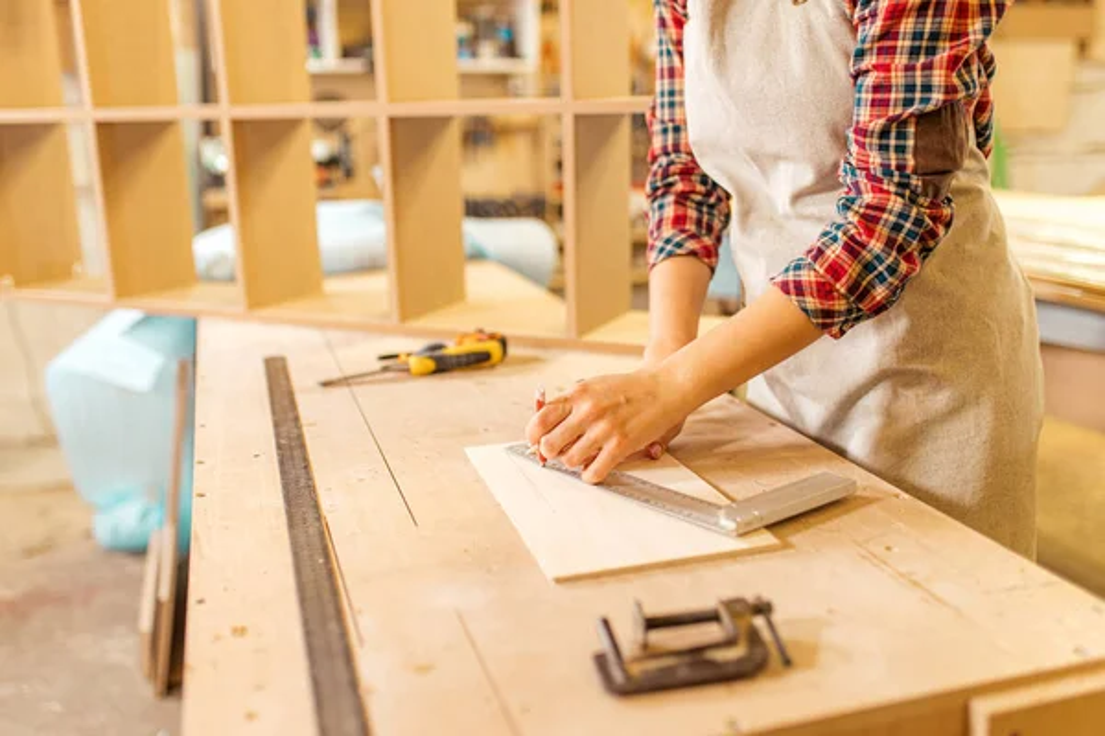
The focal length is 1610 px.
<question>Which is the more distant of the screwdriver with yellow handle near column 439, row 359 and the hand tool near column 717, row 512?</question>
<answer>The screwdriver with yellow handle.</answer>
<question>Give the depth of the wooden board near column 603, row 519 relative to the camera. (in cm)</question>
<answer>About 128.6 cm.</answer>
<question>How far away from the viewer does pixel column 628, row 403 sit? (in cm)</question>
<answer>About 135.0 cm.</answer>
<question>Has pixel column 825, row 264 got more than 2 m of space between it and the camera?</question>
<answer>No.</answer>
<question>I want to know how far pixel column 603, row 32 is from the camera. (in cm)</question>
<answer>About 182.8 cm.</answer>
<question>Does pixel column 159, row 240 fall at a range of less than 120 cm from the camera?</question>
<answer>No.</answer>
